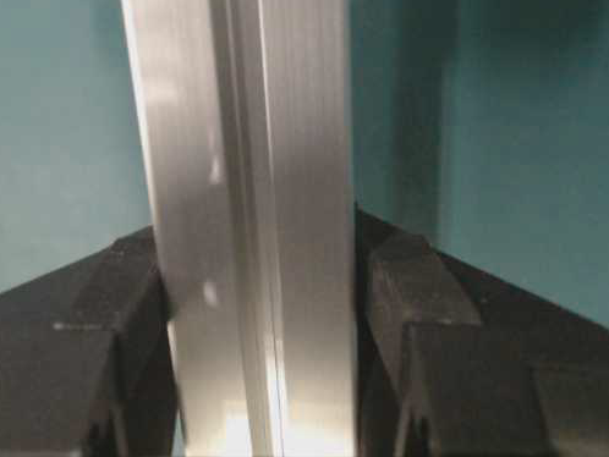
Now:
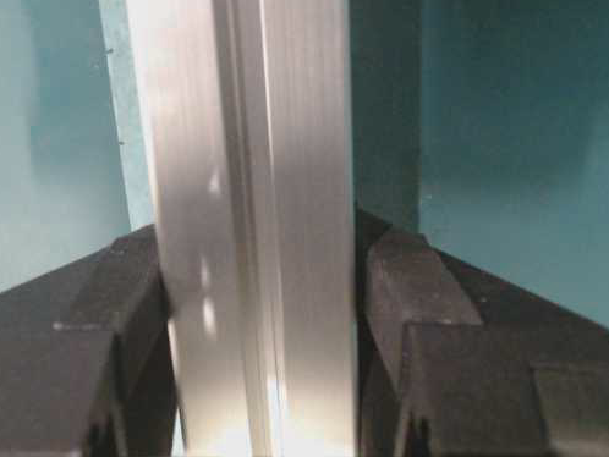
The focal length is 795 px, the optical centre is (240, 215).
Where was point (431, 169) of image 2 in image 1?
[415, 123]
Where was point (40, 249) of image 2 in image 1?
[82, 196]
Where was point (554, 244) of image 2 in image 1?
[522, 188]
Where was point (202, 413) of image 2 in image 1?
moved
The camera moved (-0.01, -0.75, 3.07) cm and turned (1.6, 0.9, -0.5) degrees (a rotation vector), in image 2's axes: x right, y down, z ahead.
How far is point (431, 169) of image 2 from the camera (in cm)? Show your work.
Match in image 1: (415, 123)
Lens distortion: small
With the camera's turn undone = (415, 123) rotated by (-1.6, -0.9, 0.5) degrees = (402, 147)
Disparity in x = 402 - 431 = -29 px
Pixels from centre = 402 - 240 = 162 px
Depth = (focal length · move right - pixels from centre · move ahead) / disparity = (795 · (-0.01) - 162 · 3.07) / (-29) = (-7.95 - 497.34) / (-29) = -505.29 / (-29) = 17.4 cm
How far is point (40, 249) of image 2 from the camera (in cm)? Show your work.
Match in image 1: (82, 196)
Lens distortion: small
With the camera's turn undone = (82, 196) rotated by (-1.6, -0.9, 0.5) degrees = (69, 217)
Disparity in y = 217 - 249 = -32 px
Pixels from centre = 217 - 215 = 2 px
Depth = (focal length · move down - pixels from centre · move ahead) / disparity = (795 · (-0.75) - 2 · 3.07) / (-32) = (-596.25 - 6.14) / (-32) = -602.39 / (-32) = 18.8 cm
